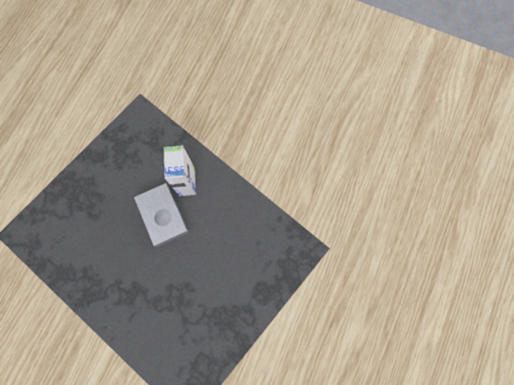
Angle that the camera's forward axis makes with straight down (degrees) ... 14
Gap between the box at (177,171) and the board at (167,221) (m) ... 0.01
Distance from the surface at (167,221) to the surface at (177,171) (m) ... 0.11
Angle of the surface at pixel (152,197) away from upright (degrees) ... 90
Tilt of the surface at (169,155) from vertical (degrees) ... 90
